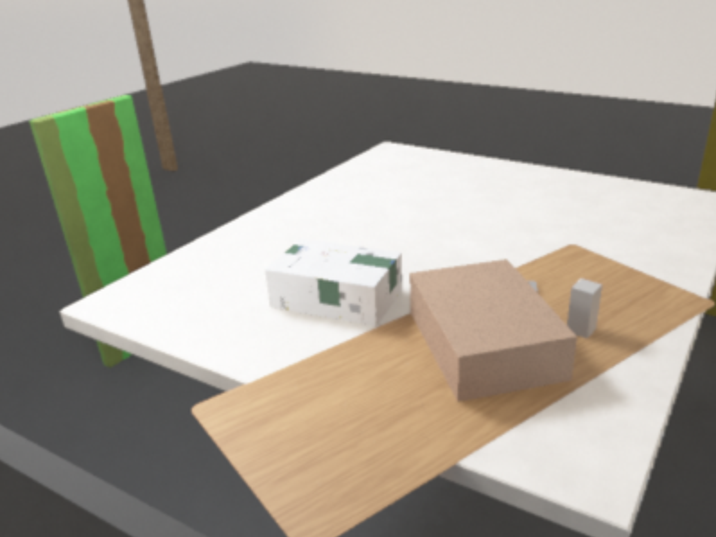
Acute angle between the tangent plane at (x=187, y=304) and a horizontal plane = 0°
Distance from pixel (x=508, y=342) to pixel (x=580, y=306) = 0.15 metres
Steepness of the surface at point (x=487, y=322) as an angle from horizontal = 0°
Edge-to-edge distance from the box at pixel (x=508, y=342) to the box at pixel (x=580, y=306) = 0.04 metres
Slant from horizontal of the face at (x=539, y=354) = 90°
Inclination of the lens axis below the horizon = 28°
